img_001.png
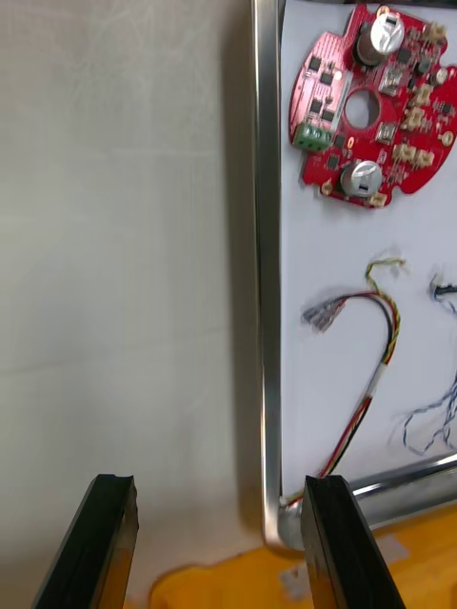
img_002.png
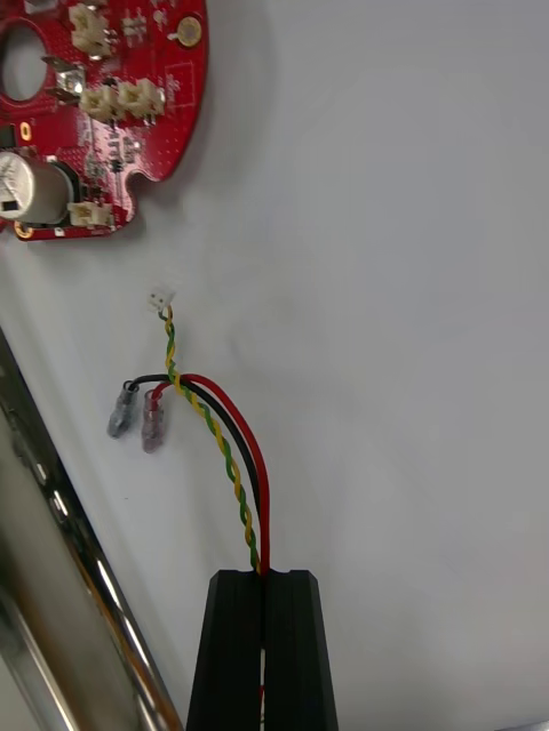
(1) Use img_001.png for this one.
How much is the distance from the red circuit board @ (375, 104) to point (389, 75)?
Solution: 1.4 centimetres.
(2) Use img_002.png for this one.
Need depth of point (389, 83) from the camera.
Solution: 11.8 centimetres.
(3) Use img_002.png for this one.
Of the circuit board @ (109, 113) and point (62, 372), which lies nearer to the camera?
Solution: The circuit board @ (109, 113).
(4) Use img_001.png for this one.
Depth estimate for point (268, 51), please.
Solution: 16.7 centimetres.
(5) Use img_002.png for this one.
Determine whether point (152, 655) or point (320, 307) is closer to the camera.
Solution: Point (320, 307).
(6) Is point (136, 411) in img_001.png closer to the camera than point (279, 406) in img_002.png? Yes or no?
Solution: No.
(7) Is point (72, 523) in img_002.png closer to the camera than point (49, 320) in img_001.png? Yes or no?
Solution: Yes.
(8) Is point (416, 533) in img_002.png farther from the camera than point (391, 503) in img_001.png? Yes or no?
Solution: No.
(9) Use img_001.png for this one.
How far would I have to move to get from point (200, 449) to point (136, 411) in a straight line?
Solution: 5.1 centimetres.
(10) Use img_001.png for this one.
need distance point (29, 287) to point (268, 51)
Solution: 15.5 centimetres.
